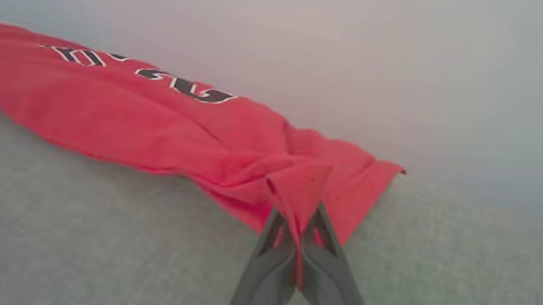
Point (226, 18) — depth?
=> 30.6 centimeters.
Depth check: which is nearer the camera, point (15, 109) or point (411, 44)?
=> Point (15, 109).
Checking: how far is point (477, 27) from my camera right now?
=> 21.8 centimeters.
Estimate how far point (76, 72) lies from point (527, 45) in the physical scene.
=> 30.5 centimeters.
